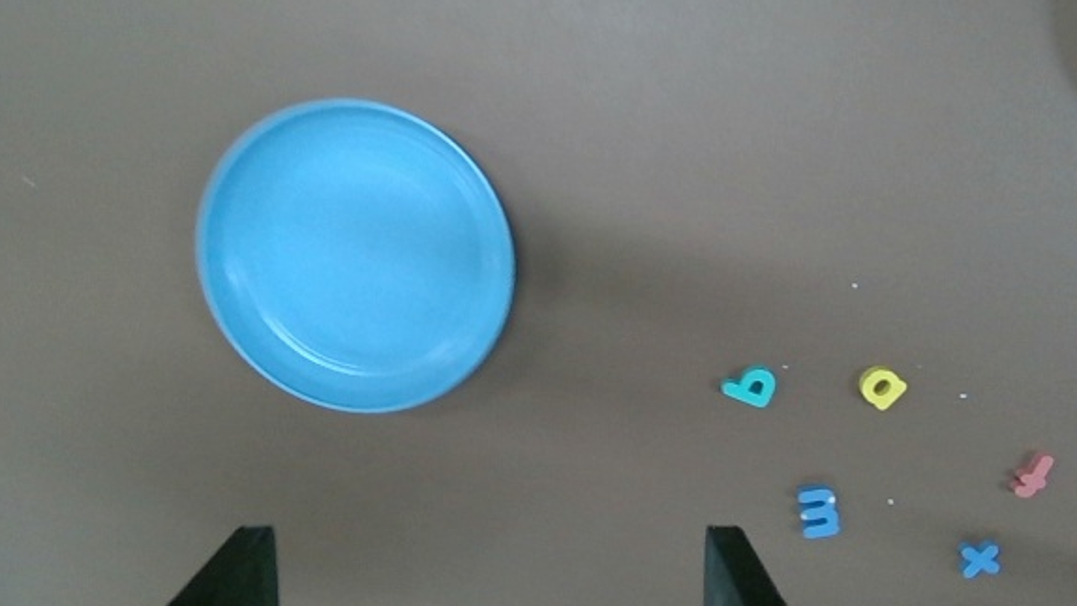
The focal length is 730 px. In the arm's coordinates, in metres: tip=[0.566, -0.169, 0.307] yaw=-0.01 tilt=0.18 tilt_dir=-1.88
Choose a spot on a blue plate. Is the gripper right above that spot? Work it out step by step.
Blue plate: at (355, 257)
Where the gripper would land: (547, 241)
Error right in the image ~ -0.123 m
Error up in the image ~ -0.008 m
Image right, in the arm's axes = (cos(yaw), sin(yaw)) = (cos(-0.01), sin(-0.01)) = (1.000, -0.010)
Image up, in the arm's axes = (-sin(yaw), cos(yaw)) = (0.010, 1.000)
Move = error right * image right + error up * image up = -0.123 * (1.000, -0.010) + (-0.008) * (0.010, 1.000) = (-0.123, -0.007) m
New position = tip + move = (0.566, -0.169) + (-0.123, -0.007) = (0.443, -0.176) m
Distance to move = sqrt((-0.123)**2 + (-0.007)**2) = 0.123 m
Lined up (within 0.02 m)? 0.123 >= 0.02, so no
